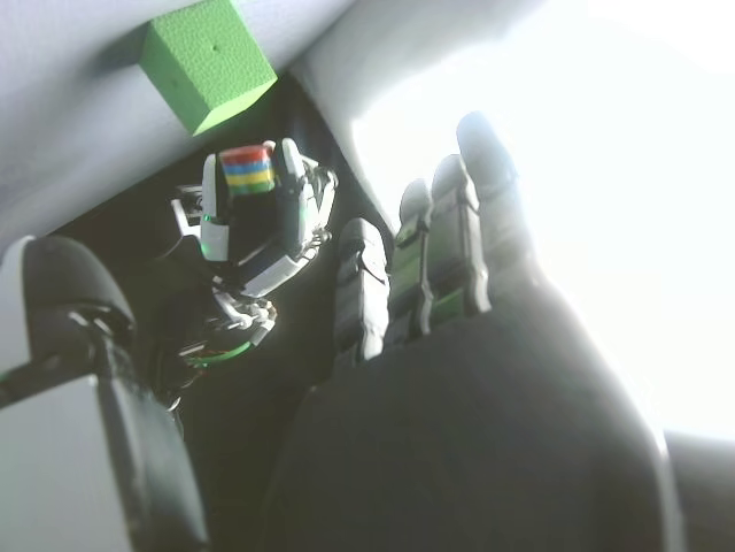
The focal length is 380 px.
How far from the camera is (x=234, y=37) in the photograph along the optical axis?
267 mm
